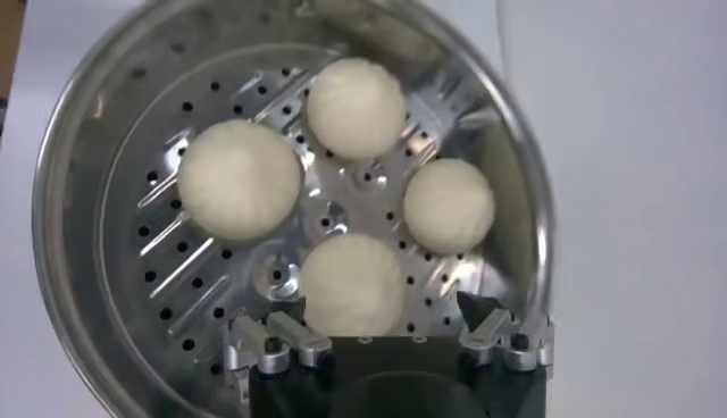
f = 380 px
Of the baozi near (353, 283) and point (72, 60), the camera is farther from point (72, 60).
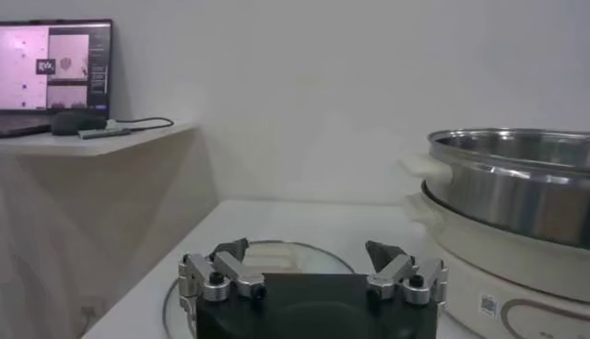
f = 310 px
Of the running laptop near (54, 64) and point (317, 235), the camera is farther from the running laptop near (54, 64).
